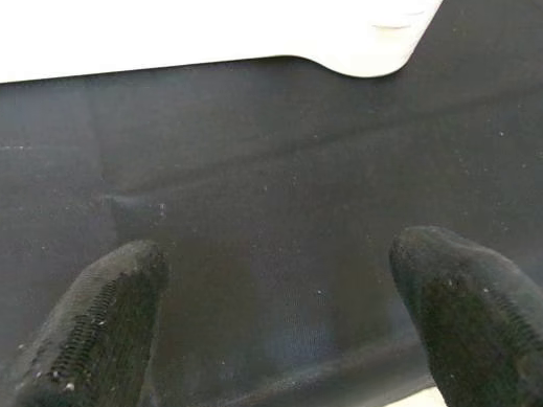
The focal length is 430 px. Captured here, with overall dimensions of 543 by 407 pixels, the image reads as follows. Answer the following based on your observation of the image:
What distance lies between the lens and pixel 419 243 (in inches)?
3.61

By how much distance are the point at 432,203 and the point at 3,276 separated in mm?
177

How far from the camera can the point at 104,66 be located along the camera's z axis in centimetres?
20.0

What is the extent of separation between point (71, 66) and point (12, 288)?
0.108m

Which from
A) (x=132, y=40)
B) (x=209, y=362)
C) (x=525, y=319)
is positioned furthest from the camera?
(x=132, y=40)

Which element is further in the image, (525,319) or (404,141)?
(404,141)

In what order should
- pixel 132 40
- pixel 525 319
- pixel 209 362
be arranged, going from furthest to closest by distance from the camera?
pixel 132 40
pixel 209 362
pixel 525 319

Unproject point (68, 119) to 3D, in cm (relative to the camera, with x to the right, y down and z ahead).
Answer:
(-9.4, -3.9, 18.9)

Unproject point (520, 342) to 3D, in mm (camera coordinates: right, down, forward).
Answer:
(37, 21, 63)

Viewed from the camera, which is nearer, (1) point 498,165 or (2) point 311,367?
(2) point 311,367

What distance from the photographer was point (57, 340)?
0.197 feet

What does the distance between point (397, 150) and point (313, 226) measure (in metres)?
0.061

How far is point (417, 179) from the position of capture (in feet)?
0.640

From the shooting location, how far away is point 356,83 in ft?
0.725

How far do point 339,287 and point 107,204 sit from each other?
0.099 m

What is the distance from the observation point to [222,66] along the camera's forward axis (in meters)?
0.215

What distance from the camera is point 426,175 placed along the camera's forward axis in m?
0.197

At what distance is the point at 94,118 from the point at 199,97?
0.164ft

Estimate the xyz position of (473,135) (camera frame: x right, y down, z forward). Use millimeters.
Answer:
(101, -34, 213)

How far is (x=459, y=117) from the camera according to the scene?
21.8cm

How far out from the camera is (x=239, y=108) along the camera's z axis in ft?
0.668

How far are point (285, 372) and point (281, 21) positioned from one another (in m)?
0.154

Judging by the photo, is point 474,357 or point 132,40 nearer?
point 474,357
